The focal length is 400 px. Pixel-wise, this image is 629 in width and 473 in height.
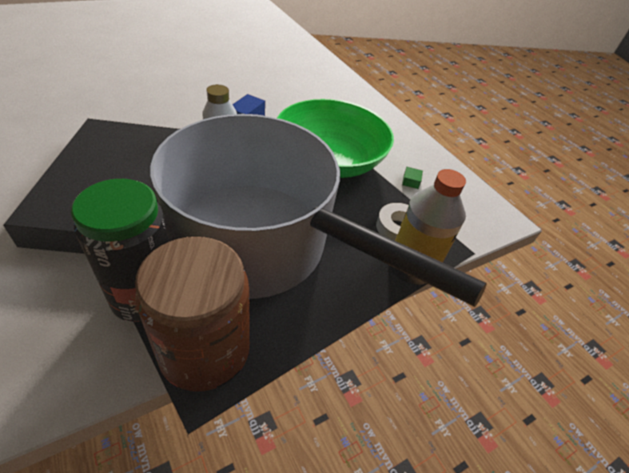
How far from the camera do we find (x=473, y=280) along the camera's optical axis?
12.68 inches

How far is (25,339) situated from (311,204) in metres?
0.351

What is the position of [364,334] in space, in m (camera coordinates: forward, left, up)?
(1.377, -0.169, -0.334)

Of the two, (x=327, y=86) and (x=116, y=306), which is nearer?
(x=116, y=306)

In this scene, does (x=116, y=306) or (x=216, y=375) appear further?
(x=116, y=306)

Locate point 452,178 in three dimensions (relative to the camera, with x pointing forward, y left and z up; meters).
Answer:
(0.416, -0.142, 0.060)

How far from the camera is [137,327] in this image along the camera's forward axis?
0.418 meters

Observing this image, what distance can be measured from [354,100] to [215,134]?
38.0cm

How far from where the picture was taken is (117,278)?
0.360 m

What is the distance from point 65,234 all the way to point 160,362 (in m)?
0.203

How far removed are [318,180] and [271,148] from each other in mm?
79

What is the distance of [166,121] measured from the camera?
2.225 ft

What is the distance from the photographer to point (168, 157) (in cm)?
46.0

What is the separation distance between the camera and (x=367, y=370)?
129.2 centimetres

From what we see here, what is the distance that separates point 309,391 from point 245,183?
849 millimetres

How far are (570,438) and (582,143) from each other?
6.131 feet

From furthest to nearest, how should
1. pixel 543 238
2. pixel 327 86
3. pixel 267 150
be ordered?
pixel 543 238 → pixel 327 86 → pixel 267 150

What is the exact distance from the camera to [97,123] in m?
0.586

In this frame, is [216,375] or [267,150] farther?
[267,150]

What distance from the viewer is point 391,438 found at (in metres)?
1.158

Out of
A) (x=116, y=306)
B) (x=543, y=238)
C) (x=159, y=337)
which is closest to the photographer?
(x=159, y=337)

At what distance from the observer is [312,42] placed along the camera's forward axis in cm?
96.9

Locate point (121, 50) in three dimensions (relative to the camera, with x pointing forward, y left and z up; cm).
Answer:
(83.4, 39.8, 38.3)
